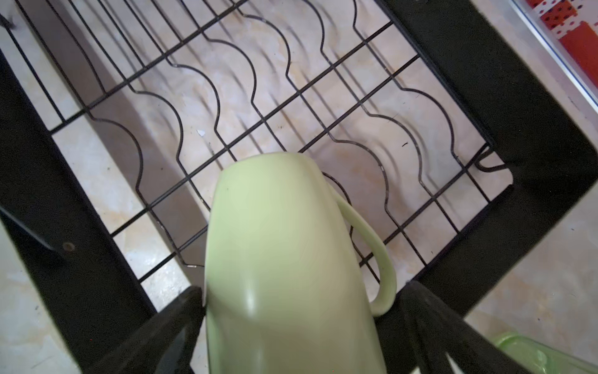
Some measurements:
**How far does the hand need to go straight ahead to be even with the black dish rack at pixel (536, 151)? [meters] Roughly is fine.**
about 0.09 m

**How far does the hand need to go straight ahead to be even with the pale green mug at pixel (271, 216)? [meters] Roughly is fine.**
about 0.01 m

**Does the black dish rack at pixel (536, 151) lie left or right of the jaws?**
right

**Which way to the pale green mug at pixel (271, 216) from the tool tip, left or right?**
left

